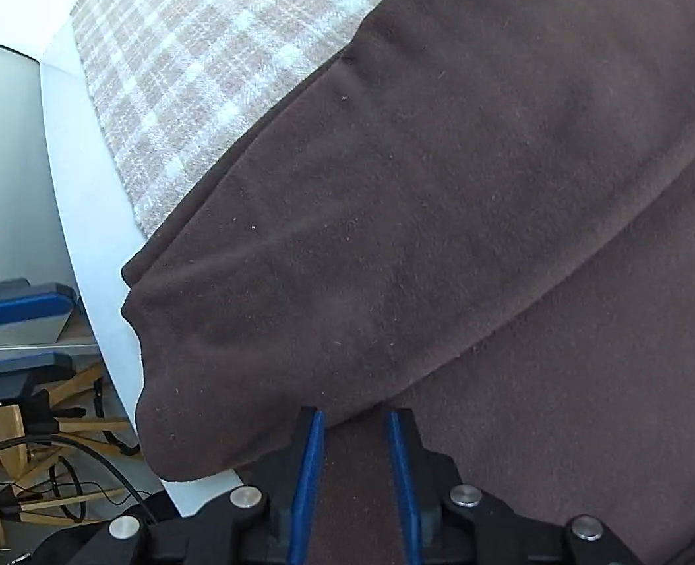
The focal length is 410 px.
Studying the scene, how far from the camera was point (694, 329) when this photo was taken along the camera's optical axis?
0.112 m

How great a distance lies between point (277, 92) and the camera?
206 millimetres

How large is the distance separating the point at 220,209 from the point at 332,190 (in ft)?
0.199

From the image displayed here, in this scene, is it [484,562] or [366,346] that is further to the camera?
[366,346]

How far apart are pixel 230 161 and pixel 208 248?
49mm

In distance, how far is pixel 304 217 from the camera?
16.6cm

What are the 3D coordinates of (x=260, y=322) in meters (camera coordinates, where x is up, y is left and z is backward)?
(-0.016, 0.037, -0.169)

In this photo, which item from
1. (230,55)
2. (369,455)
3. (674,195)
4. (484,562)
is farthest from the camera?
(230,55)

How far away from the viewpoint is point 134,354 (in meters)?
0.225

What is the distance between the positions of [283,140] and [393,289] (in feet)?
0.288

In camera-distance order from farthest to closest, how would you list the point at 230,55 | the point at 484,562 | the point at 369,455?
the point at 230,55 → the point at 369,455 → the point at 484,562

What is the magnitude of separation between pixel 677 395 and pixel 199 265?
215 mm

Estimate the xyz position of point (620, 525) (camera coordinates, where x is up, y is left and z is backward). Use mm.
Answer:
(-93, -108, -113)

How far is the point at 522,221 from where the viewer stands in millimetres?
132

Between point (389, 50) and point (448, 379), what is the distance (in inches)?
5.61

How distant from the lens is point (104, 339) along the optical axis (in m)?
0.240

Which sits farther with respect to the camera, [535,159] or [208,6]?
[208,6]

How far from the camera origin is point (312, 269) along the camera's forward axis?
16.2cm

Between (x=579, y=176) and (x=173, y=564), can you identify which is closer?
(x=173, y=564)

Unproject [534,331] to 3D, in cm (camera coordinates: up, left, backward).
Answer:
(-1.6, -6.6, -13.2)

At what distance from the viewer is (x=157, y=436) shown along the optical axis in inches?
7.00

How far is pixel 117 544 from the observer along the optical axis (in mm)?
58

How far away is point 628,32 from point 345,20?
14.6 cm
